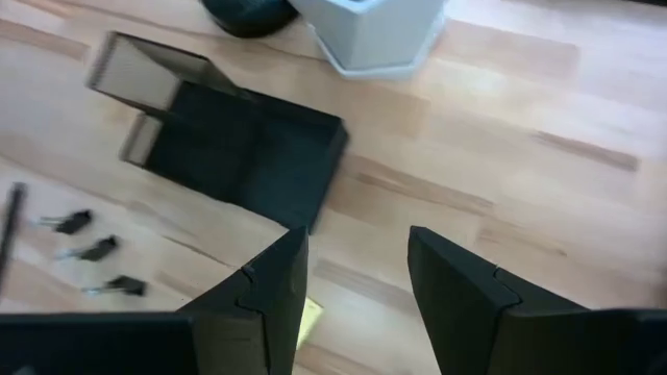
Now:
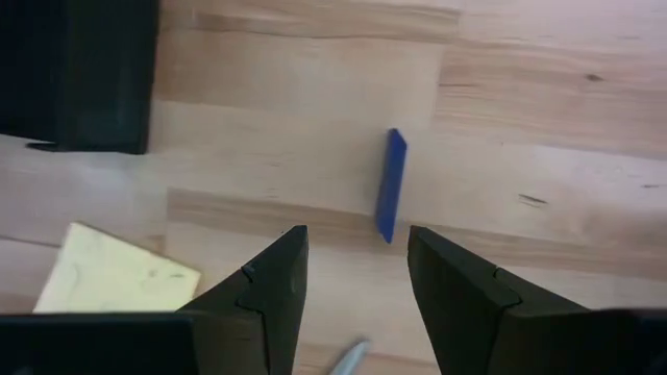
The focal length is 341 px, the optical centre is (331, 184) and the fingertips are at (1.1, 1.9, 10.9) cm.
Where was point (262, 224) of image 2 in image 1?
[367, 289]
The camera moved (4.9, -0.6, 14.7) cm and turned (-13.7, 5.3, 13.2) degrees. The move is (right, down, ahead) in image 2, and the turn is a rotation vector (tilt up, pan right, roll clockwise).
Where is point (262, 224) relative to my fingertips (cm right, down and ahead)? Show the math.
In image 1: (367, 289)
Lens distortion: small
With the camera's turn undone = (367, 289) rotated by (13.7, -5.3, -13.2) degrees = (347, 198)
Shift in x = 347 − 262 = 85 px
Pixels from centre = 347 − 331 = 16 px
Depth = (focal length × move right − pixels from centre × move ahead) ÷ shift = (341 × 4.9 − 16 × 14.7) ÷ 85 = (1670.9 − 235.2) ÷ 85 = 1435.7 ÷ 85 = 16.9 cm
Right of the camera = (x − centre x) × depth ÷ focal length = (262 − 331) × 16.9 ÷ 341 = -3.4 cm
Down from the camera = (y − centre y) × depth ÷ focal length = (224 − 184) × 16.9 ÷ 341 = 2.0 cm
Offset = (right, down, depth) − fingertips = (-3.4, 2.0, 16.9) − (1.1, 1.9, 10.9) = (-4.5, 0.1, 6.0) cm
Between the fingers? no
